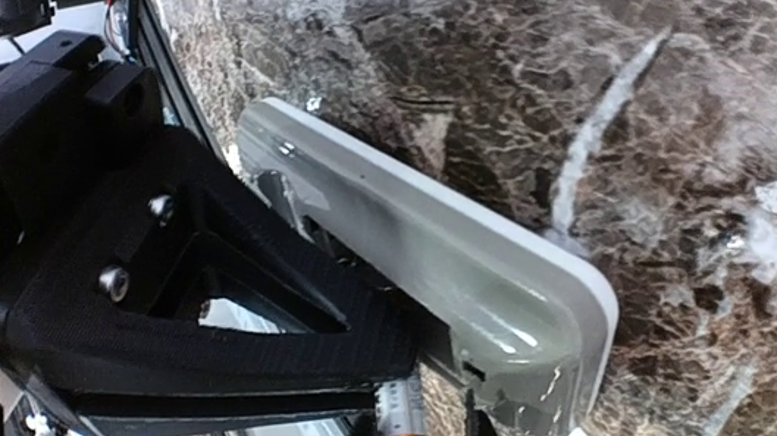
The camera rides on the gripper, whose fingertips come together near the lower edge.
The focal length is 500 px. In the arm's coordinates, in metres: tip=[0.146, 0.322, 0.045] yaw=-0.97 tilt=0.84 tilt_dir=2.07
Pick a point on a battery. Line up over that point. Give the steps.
Battery: at (400, 402)
Where the gripper would land: (473, 397)
Offset right in the picture ≈ -0.005 m
Offset up in the picture ≈ 0.005 m
Picture right, in the arm's axes = (cos(yaw), sin(yaw)) = (cos(-0.97), sin(-0.97)) = (0.565, -0.825)
Picture up, in the arm's axes = (-sin(yaw), cos(yaw)) = (0.825, 0.565)
Move = offset right · picture right + offset up · picture up = -0.005 · (0.565, -0.825) + 0.005 · (0.825, 0.565) = (0.001, 0.007) m
New position = tip + move = (0.146, 0.322) + (0.001, 0.007) = (0.147, 0.329) m
Distance to move = √(0.001² + 0.007²) = 0.007 m
Lined up before moving (within 0.02 m)? 0.007 < 0.02, so yes
